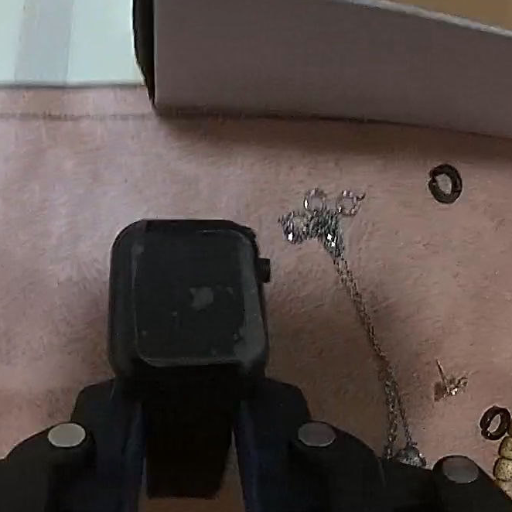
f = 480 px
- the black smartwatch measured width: 3.1 cm.
